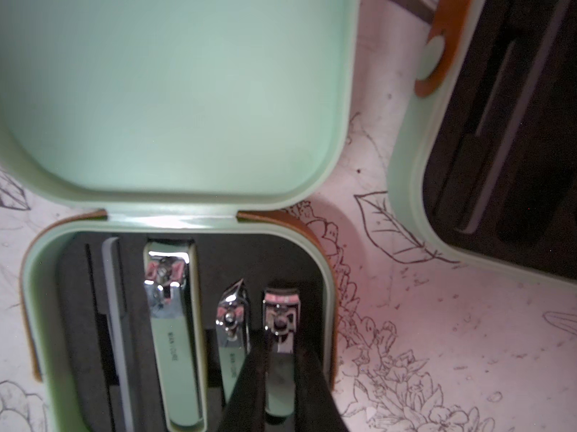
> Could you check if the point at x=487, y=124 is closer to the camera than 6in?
Yes
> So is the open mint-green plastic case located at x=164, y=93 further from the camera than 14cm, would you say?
No
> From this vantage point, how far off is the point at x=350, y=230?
10.0cm
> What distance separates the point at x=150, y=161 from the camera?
8.1cm
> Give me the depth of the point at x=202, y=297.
9.1cm
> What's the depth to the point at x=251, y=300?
9.3cm
